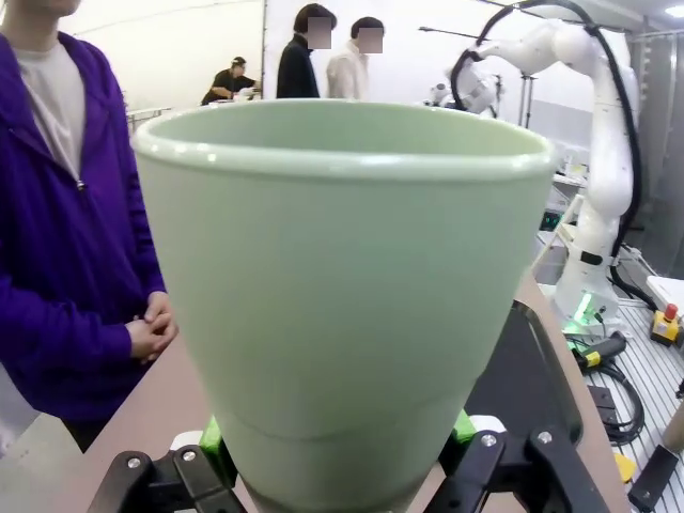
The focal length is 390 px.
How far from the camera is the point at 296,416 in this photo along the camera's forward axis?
0.072m

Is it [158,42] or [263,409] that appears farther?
[158,42]

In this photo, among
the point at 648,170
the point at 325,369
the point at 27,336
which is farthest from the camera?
the point at 648,170

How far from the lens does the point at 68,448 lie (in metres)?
1.214

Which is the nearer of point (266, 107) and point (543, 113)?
point (266, 107)

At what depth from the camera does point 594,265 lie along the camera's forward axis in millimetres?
722

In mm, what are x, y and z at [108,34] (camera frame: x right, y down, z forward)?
(-2334, -2375, 3013)

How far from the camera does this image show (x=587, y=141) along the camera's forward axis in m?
1.764

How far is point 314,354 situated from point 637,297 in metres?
1.278

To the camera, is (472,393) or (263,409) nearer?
(263,409)

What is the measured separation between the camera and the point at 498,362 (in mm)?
516

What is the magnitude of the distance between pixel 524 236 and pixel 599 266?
86.0 centimetres

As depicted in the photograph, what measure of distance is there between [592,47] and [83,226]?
0.993 metres

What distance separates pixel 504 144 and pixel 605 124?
78.3 centimetres

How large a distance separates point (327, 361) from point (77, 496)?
398mm

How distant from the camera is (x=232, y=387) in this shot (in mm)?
74

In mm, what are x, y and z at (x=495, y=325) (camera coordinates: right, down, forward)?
(32, 12, 72)

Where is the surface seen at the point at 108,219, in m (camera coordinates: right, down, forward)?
(-0.381, -0.076, 0.574)

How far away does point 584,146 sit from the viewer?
5.813 feet

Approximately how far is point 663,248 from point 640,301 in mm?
1724

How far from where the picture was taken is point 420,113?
0.107 metres

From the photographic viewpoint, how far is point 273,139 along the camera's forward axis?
0.109 meters

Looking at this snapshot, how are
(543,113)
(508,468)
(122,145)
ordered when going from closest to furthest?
(508,468)
(122,145)
(543,113)
